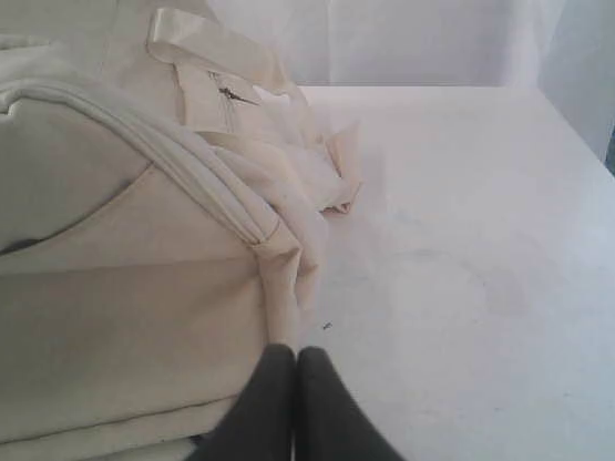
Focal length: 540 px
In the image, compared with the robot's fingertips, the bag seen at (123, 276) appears higher.
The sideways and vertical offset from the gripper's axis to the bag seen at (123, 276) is 78 mm left and 31 mm down.
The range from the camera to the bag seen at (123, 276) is 254 mm.
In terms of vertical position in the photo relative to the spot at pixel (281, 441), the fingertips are further up.
